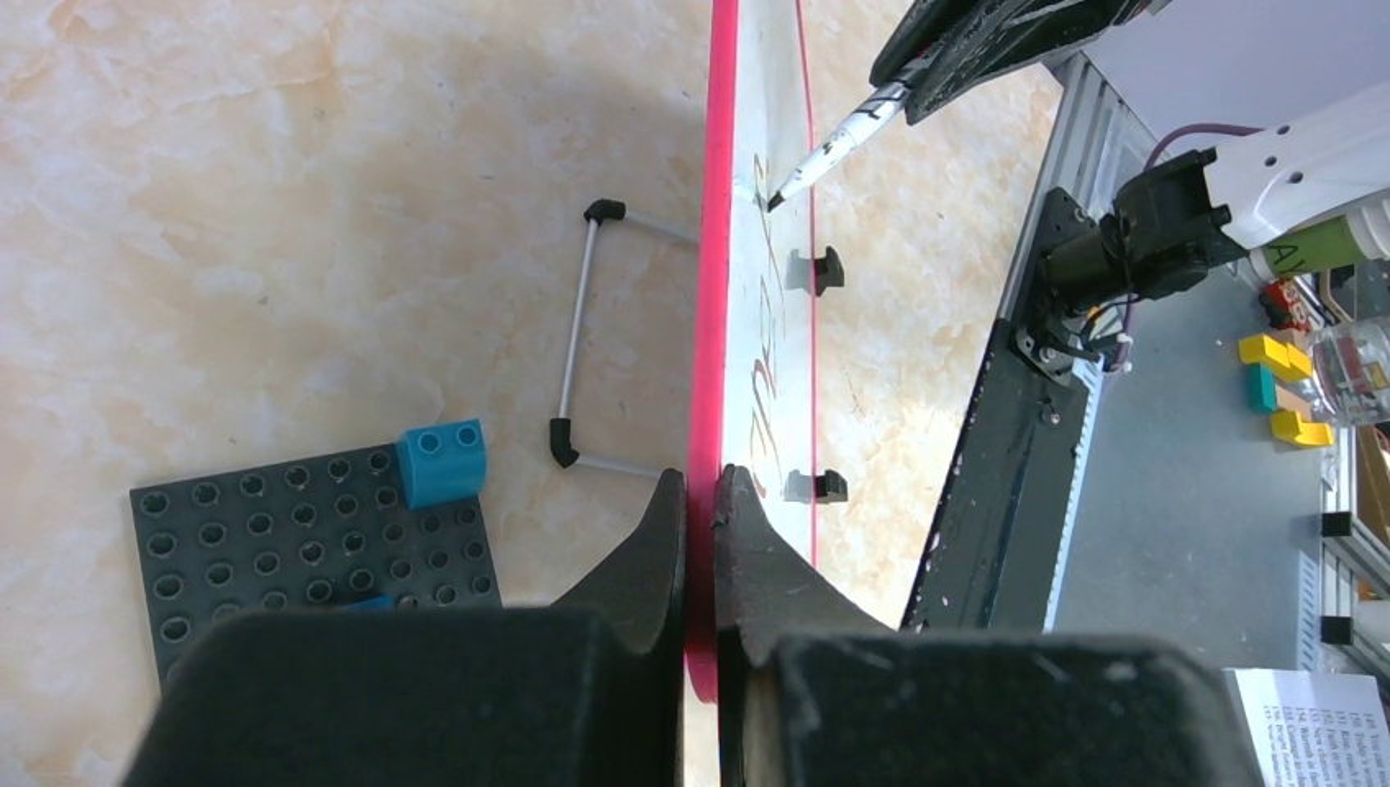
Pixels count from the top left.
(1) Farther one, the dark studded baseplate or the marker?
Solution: the dark studded baseplate
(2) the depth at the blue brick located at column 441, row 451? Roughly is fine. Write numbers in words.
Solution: thirty centimetres
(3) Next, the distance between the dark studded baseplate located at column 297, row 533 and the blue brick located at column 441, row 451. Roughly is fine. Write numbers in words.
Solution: seven centimetres
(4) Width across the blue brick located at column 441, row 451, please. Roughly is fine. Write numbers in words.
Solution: three centimetres
